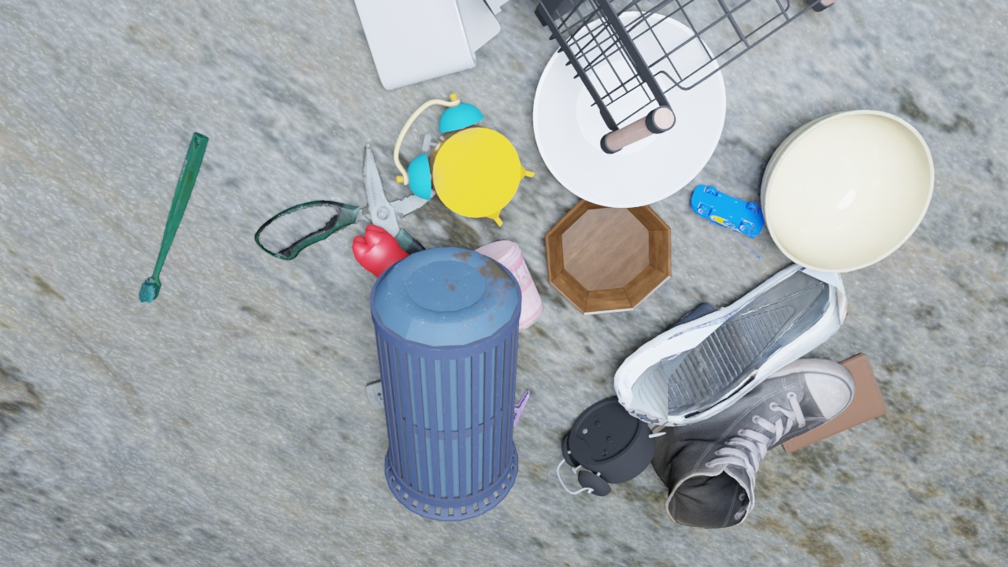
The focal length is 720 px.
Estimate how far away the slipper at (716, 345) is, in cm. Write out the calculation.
Edges: (622, 406), (844, 288)
Actual size across the line of sight ≈ 26.2 cm
Size in the image = sqrt((844 - 622)^2 + (406 - 288)^2) = 251 px
Distance from the camera = focal length * actual size / size in the image = 720 * 26.2 / 251 = 75.2 cm
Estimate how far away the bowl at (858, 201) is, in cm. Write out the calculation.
Edges: (759, 192), (932, 192)
Actual size across the line of sight ≈ 16.3 cm
Size in the image = 932 - 759 = 173 px
Distance from the camera = focal length * actual size / size in the image = 720 * 16.3 / 173 = 67.8 cm
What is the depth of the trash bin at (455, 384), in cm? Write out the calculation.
Edges: (445, 247), (445, 521)
Actual size across the line of sight ≈ 25.6 cm
Size in the image = 521 - 247 = 274 px
Distance from the camera = focal length * actual size / size in the image = 720 * 25.6 / 274 = 67.3 cm
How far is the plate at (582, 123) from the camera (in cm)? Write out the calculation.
Edges: (531, 113), (726, 113)
Actual size across the line of sight ≈ 18.1 cm
Size in the image = 726 - 531 = 195 px
Distance from the camera = focal length * actual size / size in the image = 720 * 18.1 / 195 = 66.8 cm
